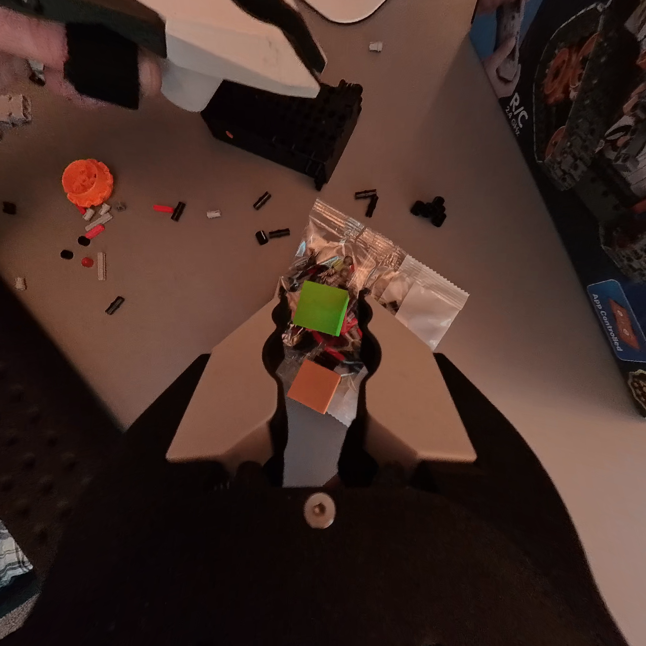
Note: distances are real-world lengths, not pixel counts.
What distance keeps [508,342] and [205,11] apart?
23.4 cm

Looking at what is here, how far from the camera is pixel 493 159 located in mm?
206

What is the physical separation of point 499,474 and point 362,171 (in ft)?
0.714

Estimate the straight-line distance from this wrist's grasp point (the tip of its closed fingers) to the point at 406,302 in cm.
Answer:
7.2

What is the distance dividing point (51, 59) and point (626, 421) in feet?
1.170

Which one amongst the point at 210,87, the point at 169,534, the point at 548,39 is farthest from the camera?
the point at 548,39

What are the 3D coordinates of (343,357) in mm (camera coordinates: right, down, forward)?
(14, 25, 195)

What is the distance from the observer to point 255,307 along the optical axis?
21.0 cm

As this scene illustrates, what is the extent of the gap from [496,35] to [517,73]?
0.035 m

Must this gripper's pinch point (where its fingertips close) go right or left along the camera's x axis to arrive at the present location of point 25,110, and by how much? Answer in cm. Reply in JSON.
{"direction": "left", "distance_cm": 26.4}

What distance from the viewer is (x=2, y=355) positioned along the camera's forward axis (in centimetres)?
20.0

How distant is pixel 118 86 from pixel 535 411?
28.8cm

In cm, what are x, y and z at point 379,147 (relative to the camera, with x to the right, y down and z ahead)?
(4.5, -13.9, 21.5)

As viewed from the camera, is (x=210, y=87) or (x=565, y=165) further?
(x=565, y=165)

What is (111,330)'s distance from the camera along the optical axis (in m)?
0.217

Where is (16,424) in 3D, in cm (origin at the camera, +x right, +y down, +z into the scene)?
(-21.8, 7.2, 19.3)

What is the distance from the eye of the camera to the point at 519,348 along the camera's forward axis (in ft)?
0.626

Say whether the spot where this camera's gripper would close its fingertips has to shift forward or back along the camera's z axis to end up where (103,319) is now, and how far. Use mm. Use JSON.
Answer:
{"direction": "forward", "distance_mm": 66}

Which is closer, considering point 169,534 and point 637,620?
point 169,534

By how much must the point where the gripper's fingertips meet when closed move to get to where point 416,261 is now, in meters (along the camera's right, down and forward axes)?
(0.068, -0.030, 0.045)

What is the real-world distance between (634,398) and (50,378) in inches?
16.02

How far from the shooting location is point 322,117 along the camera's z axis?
0.195 meters

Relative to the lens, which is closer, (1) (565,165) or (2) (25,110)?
(1) (565,165)

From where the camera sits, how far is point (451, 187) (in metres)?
0.206

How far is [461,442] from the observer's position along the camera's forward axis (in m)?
0.065

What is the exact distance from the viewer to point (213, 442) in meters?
0.065

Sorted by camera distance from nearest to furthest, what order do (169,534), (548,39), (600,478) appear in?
1. (169,534)
2. (548,39)
3. (600,478)
